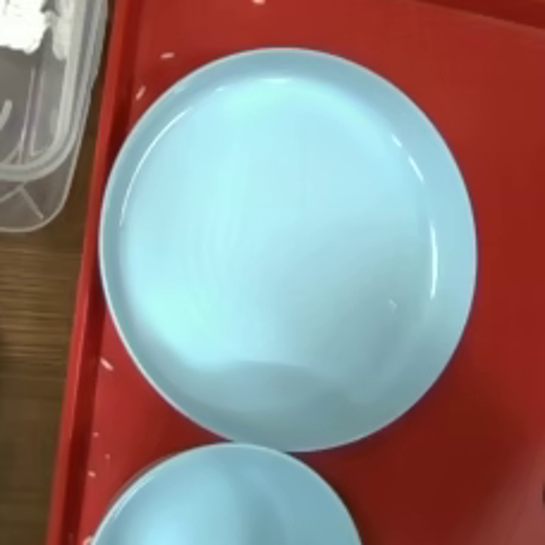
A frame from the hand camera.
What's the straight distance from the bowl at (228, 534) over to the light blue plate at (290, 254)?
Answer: 12.9 centimetres
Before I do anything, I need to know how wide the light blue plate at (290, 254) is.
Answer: 18.2 centimetres
